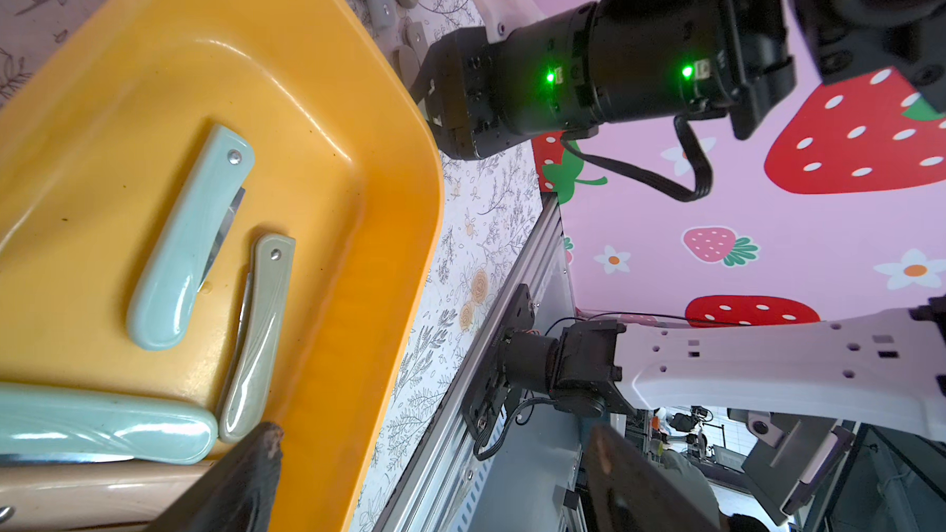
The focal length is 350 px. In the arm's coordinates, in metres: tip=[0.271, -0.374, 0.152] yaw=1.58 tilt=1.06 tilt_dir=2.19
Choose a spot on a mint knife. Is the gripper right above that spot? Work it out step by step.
Mint knife: at (190, 235)
Spot straight below the gripper: (210, 355)
Error right in the picture ≈ -0.015 m
Error up in the picture ≈ 0.055 m
Picture right, in the arm's axes = (cos(yaw), sin(yaw)) = (cos(1.58), sin(1.58)) = (-0.009, 1.000)
Picture up, in the arm's axes = (-sin(yaw), cos(yaw)) = (-1.000, -0.009)
Move = error right × picture right + error up × picture up = -0.015 × (-0.009, 1.000) + 0.055 × (-1.000, -0.009) = (-0.055, -0.015) m
New position = tip + move = (0.271, -0.374) + (-0.055, -0.015) = (0.216, -0.389) m
Length of the move = √((-0.055)² + (-0.015)²) = 0.057 m
Lined up (within 0.02 m)? 0.057 ≥ 0.02, so no
